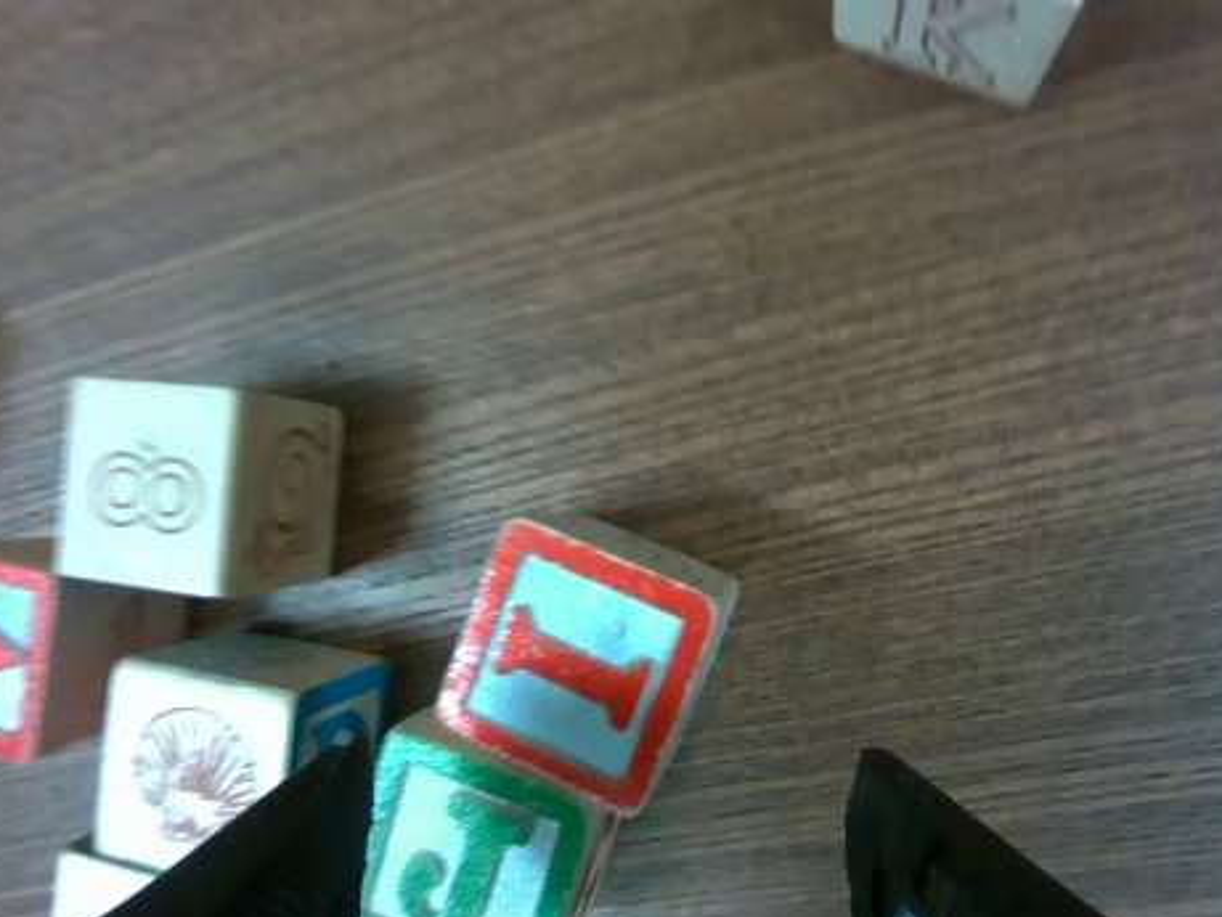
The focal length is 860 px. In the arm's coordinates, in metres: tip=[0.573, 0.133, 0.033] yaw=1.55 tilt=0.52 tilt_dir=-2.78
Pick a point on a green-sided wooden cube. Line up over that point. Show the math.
Green-sided wooden cube: at (491, 844)
Where the gripper would land: (630, 757)
Error right in the picture ≈ -0.019 m
Error up in the picture ≈ -0.012 m
Picture right, in the arm's axes = (cos(yaw), sin(yaw)) = (cos(1.55), sin(1.55)) = (0.021, 1.000)
Picture up, in the arm's axes = (-sin(yaw), cos(yaw)) = (-1.000, 0.021)
Move = error right * picture right + error up * picture up = -0.019 * (0.021, 1.000) + (-0.012) * (-1.000, 0.021) = (0.012, -0.019) m
Goal = tip + move = (0.573, 0.133) + (0.012, -0.019) = (0.585, 0.114) m
Distance to move = sqrt(0.012^2 + (-0.019)^2) = 0.022 m
Already lined up (within 0.02 m)? 0.022 >= 0.02, so no
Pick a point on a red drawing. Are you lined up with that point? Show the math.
Red drawing: at (531, 653)
Where the gripper would land: (630, 757)
Error right in the picture ≈ -0.013 m
Error up in the picture ≈ 0.013 m
Picture right, in the arm's axes = (cos(yaw), sin(yaw)) = (cos(1.55), sin(1.55)) = (0.021, 1.000)
Picture up, in the arm's axes = (-sin(yaw), cos(yaw)) = (-1.000, 0.021)
Move = error right * picture right + error up * picture up = -0.013 * (0.021, 1.000) + 0.013 * (-1.000, 0.021) = (-0.013, -0.013) m
Goal = tip + move = (0.573, 0.133) + (-0.013, -0.013) = (0.560, 0.120) m
Distance to move = sqrt((-0.013)^2 + (-0.013)^2) = 0.018 m
Lined up (within 0.02 m)? 0.018 < 0.02, so yes
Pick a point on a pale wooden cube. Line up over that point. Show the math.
Pale wooden cube: at (202, 465)
Where the gripper would land: (630, 757)
Error right in the picture ≈ -0.064 m
Error up in the picture ≈ 0.037 m
Picture right, in the arm's axes = (cos(yaw), sin(yaw)) = (cos(1.55), sin(1.55)) = (0.021, 1.000)
Picture up, in the arm's axes = (-sin(yaw), cos(yaw)) = (-1.000, 0.021)
Move = error right * picture right + error up * picture up = -0.064 * (0.021, 1.000) + 0.037 * (-1.000, 0.021) = (-0.038, -0.063) m
Goal = tip + move = (0.573, 0.133) + (-0.038, -0.063) = (0.535, 0.070) m
Distance to move = sqrt((-0.038)^2 + (-0.063)^2) = 0.074 m
Already lined up (within 0.02 m)? 0.074 >= 0.02, so no
